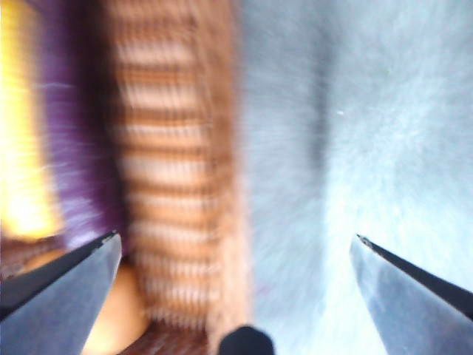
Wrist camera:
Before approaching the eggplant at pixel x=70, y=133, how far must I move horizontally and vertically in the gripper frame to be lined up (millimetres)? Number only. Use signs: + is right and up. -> (-79, 35)
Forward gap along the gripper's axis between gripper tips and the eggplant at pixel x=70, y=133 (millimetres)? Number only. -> 36
